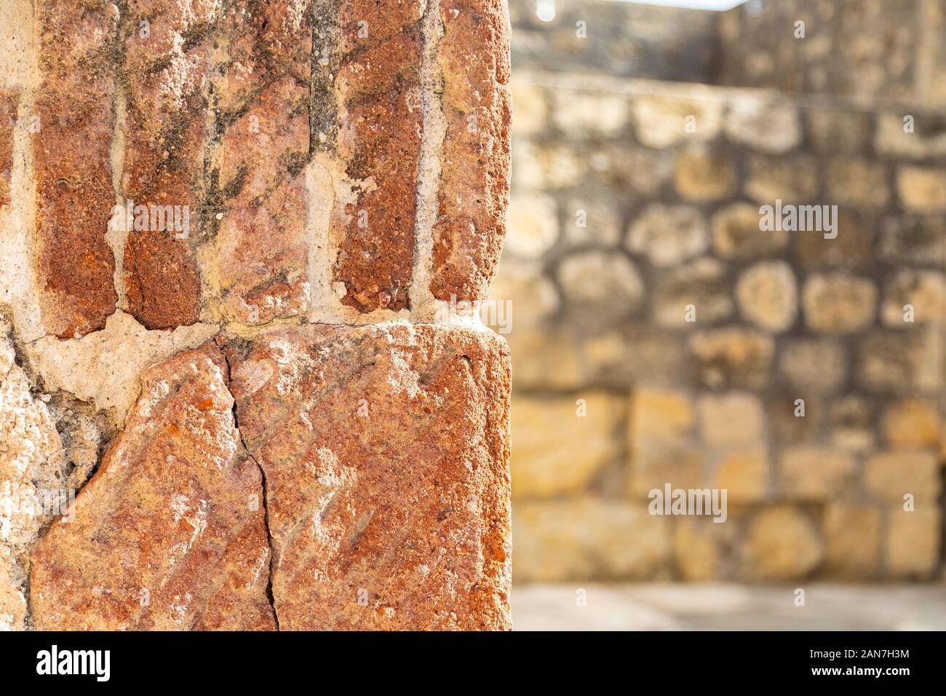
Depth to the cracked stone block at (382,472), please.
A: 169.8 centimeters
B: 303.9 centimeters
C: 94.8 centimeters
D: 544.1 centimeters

C: 94.8 centimeters

